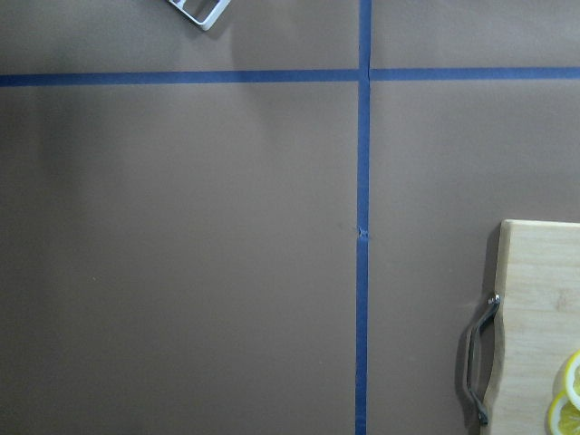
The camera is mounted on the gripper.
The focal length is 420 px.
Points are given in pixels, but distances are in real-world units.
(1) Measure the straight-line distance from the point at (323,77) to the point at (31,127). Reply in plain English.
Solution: My estimate is 25.7 cm.
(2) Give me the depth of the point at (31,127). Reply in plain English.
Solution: It's about 36.7 cm away.
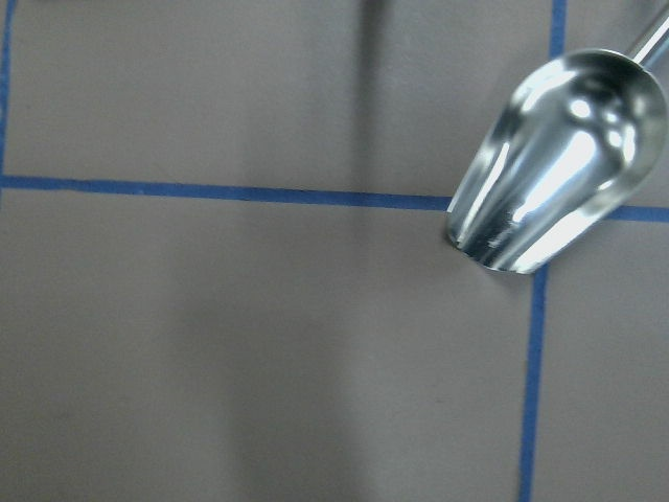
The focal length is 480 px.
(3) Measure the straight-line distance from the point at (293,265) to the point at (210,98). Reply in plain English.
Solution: My estimate is 13.6 cm.
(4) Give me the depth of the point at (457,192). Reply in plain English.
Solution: It's about 33.0 cm away.
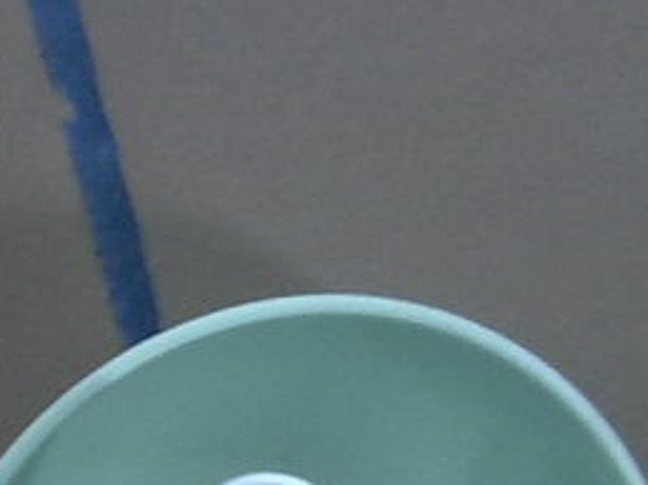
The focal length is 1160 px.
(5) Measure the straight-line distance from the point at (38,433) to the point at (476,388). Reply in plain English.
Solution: My estimate is 8.1 cm.
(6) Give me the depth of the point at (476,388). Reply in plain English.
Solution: It's about 21.3 cm away.
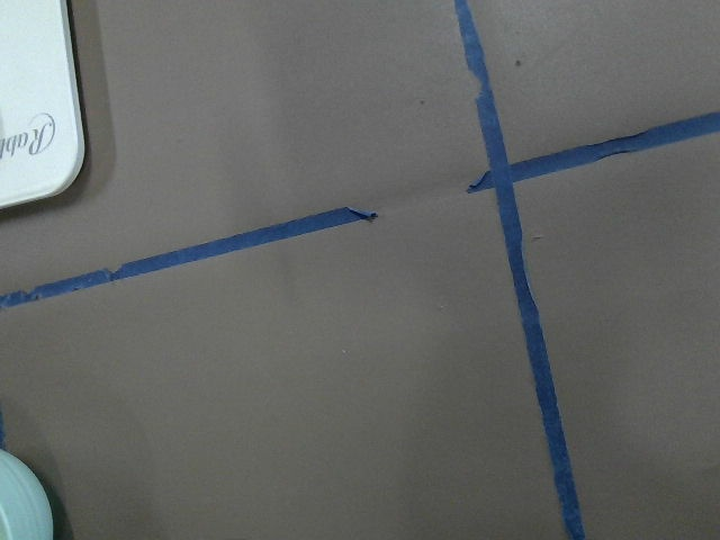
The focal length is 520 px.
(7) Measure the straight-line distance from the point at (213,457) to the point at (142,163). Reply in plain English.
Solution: My estimate is 20.2 cm.
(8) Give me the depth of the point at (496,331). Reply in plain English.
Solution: It's about 28.9 cm away.
